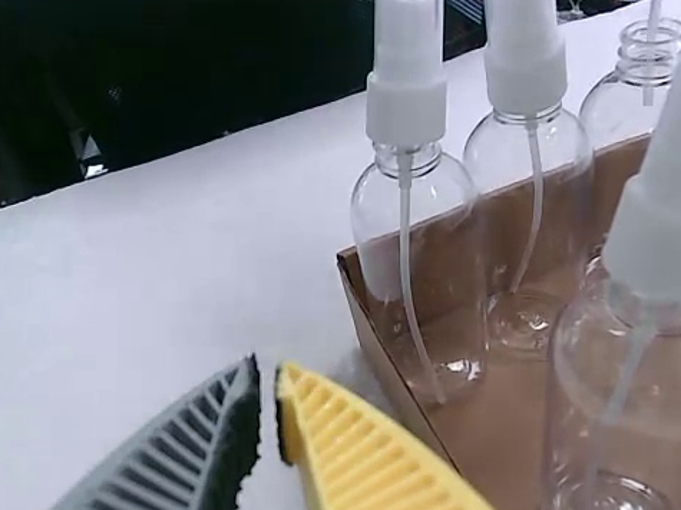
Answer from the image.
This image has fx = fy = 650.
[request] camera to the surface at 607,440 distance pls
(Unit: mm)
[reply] Approximately 164 mm.
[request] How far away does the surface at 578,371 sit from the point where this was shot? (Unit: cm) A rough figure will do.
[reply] It's 16 cm away.
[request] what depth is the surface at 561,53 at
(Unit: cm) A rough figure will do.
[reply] It's about 19 cm away.
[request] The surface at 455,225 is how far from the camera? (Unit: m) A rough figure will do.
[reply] About 0.22 m from the camera.
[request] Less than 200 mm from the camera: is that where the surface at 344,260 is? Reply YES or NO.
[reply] NO.
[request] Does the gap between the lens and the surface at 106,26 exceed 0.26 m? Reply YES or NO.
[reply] YES.
